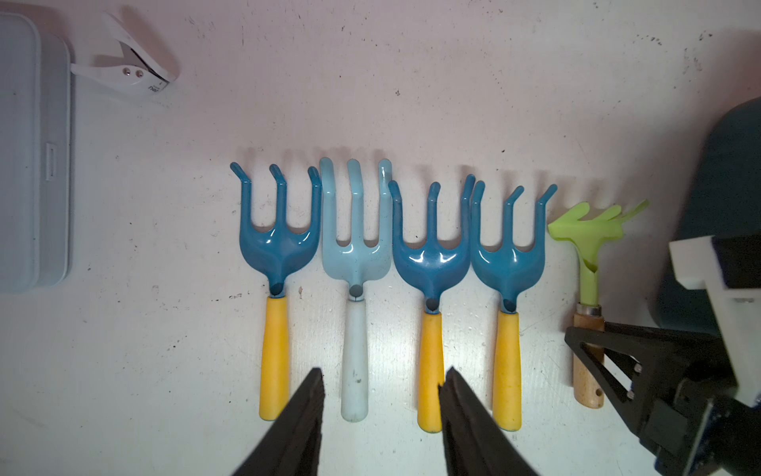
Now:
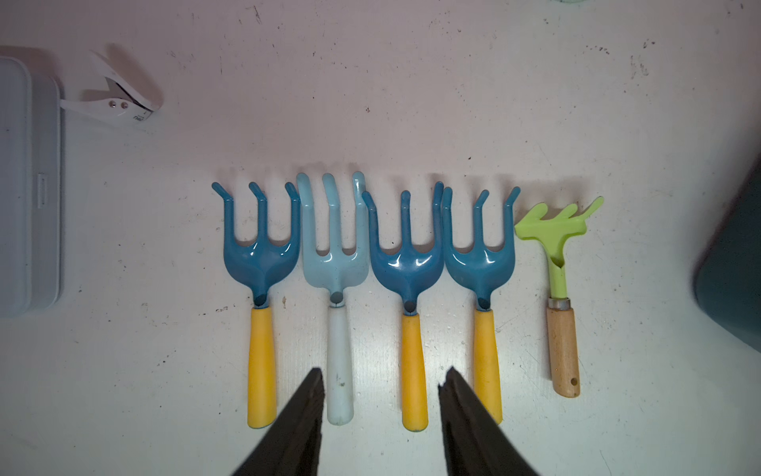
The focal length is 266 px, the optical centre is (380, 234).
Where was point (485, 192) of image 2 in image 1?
[520, 188]
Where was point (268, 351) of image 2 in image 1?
[283, 342]
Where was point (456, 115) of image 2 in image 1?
[492, 104]
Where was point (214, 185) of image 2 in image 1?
[232, 165]
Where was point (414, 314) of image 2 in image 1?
[436, 313]
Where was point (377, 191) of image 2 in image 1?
[404, 181]
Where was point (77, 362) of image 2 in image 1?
[85, 342]
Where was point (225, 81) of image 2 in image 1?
[247, 53]
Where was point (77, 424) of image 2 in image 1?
[84, 404]
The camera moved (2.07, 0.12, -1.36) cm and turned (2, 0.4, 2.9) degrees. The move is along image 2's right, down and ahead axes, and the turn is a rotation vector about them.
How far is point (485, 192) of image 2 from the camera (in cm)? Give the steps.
Match in image 1: (520, 188)
Lens distortion: small
With the camera's turn undone = (520, 188) rotated by (-2, -0.4, -2.9) degrees = (515, 191)
Disparity in x = 515 - 485 = 30 px
Pixels from centre = 515 - 380 = 135 px
Depth = (focal length * move right - pixels from centre * move ahead) / disparity = (266 * 2.07 - 135 * (-1.36)) / 30 = (550.62 - (-183.6)) / 30 = 734.22 / 30 = 24.5 cm
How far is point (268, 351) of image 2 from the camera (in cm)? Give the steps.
Match in image 1: (283, 342)
Lens distortion: small, but non-square pixels can throw off triangulation
Depth by eye: about 24.6 cm
